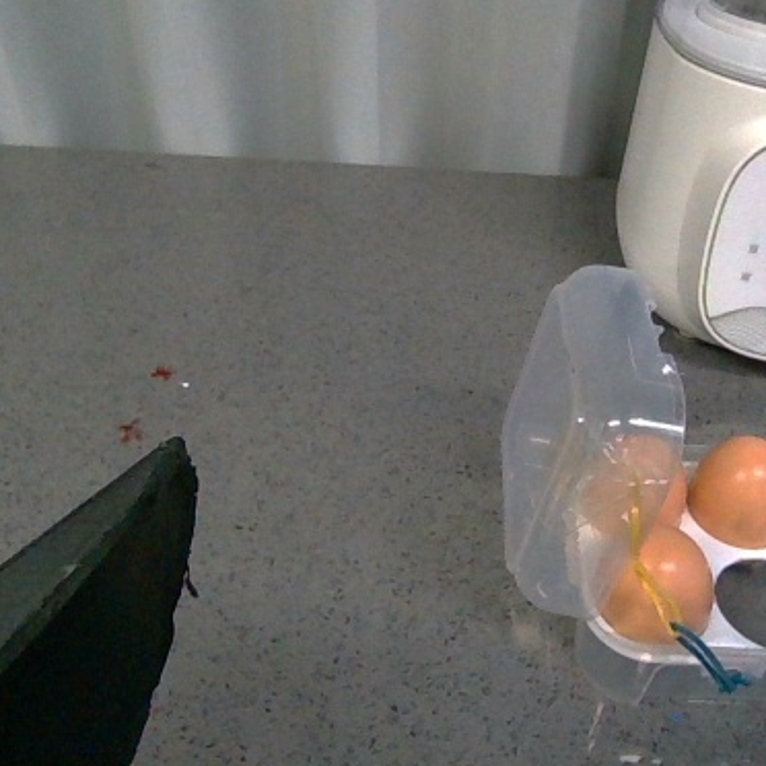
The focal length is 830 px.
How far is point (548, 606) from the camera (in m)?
0.270
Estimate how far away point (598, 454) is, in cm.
23.2
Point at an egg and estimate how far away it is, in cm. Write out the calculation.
Position in the image: (742, 484)
Opposite edges: (742, 437), (742, 546)
Size in pixels = 546 − 437 = 109 px
Real size ≈ 4.3 cm
Depth = focal length × real size ÷ size in pixels = 830 × 4.3 ÷ 109 = 32.7 cm
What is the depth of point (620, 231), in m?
0.518
